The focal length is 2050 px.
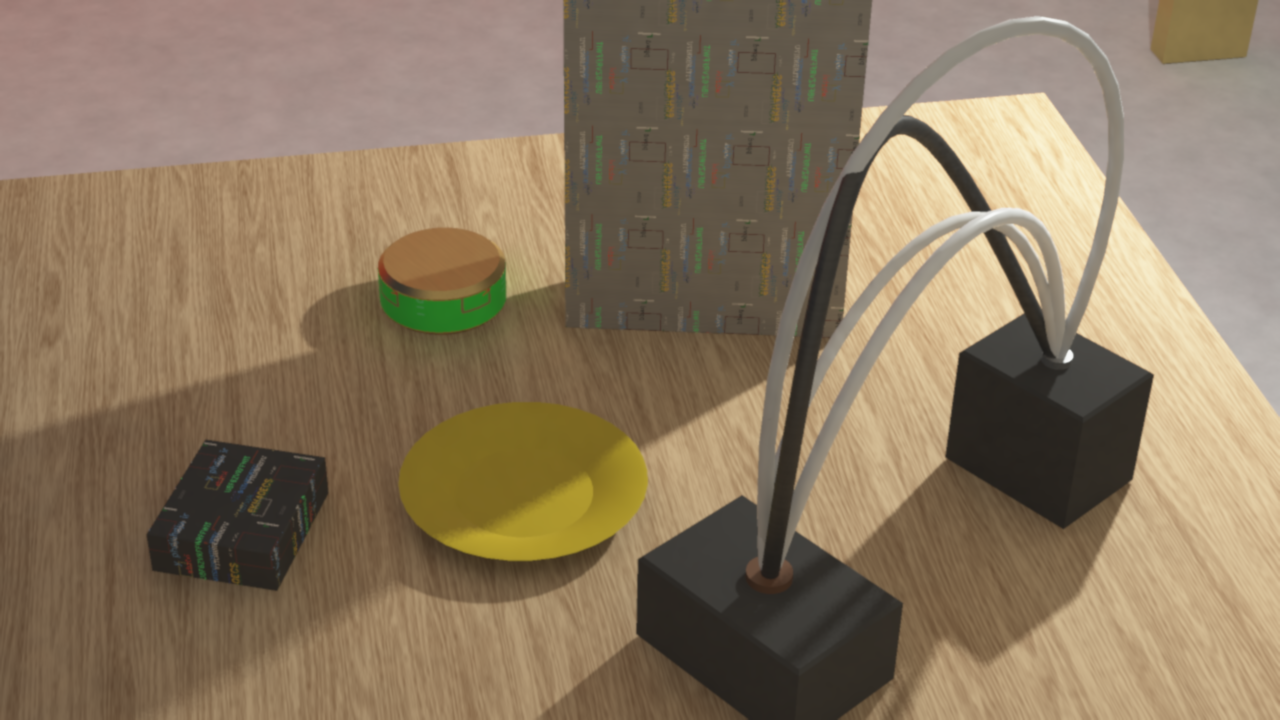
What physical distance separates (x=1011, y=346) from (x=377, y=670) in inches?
16.33

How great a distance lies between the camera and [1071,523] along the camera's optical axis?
3.946 ft

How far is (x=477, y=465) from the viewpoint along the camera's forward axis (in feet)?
4.051

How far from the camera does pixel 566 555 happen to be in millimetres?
1176

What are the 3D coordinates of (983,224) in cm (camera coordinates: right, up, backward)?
(17.1, 6.8, -102.1)

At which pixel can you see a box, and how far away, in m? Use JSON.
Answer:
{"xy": [238, 515], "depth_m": 1.156}

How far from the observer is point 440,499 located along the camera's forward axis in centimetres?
120.1

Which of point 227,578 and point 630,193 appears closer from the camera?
point 227,578

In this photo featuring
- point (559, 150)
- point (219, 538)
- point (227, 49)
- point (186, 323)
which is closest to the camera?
point (219, 538)

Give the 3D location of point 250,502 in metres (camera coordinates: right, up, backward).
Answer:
(-0.222, -0.081, -1.165)

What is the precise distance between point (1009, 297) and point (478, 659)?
0.491 meters

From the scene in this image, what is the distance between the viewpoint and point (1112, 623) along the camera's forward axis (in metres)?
1.138

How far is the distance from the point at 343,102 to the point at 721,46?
198.9 centimetres

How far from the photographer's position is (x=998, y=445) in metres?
1.211

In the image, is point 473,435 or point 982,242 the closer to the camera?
point 473,435

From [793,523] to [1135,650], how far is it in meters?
0.221

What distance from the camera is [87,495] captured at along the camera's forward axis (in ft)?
3.978

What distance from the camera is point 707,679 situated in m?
1.086
